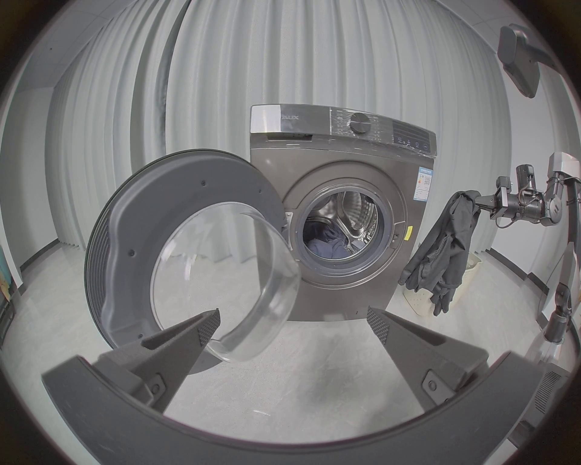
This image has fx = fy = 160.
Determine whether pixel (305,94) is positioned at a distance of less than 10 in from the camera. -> No.
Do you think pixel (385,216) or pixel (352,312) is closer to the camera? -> pixel (385,216)
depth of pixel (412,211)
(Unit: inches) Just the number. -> 17.7
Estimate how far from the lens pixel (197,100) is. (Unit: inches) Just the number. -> 26.1
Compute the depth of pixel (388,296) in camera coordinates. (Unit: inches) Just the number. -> 23.9
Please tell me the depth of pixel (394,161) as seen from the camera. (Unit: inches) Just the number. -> 15.3
